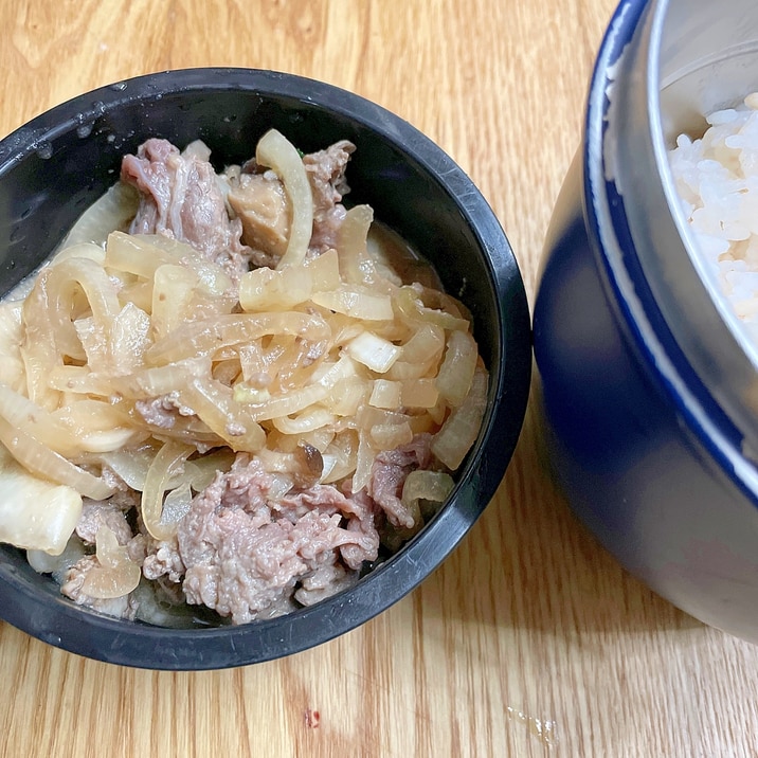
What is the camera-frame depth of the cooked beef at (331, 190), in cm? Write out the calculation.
Edges: (325, 148), (334, 247)
Real size parallel to the image plane: about 2.4 cm
Size in the image = sqrt((334 - 325)^2 + (247 - 148)^2) = 99 px
Focal length: about 820 px
Distance = focal length * real size / size in the image = 820 * 2.4 / 99 = 19.9 cm
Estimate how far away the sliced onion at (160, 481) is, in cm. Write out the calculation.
Edges: (174, 441), (152, 537)
Real size parallel to the image plane: about 2.0 cm
Size in the image = sqrt((174 - 152)^2 + (537 - 441)^2) = 98 px
Distance = focal length * real size / size in the image = 820 * 2.0 / 98 = 16.7 cm
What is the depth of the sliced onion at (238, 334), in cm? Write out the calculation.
Edges: (148, 350), (326, 321)
Real size parallel to the image plane: about 3.8 cm
Size in the image = sqrt((326 - 148)^2 + (350 - 321)^2) = 180 px
Distance = focal length * real size / size in the image = 820 * 3.8 / 180 = 17.3 cm
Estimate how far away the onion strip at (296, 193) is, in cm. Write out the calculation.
Edges: (274, 128), (301, 263)
Real size parallel to the image plane: about 3.3 cm
Size in the image = sqrt((301 - 274)^2 + (263 - 128)^2) = 138 px
Distance = focal length * real size / size in the image = 820 * 3.3 / 138 = 19.6 cm
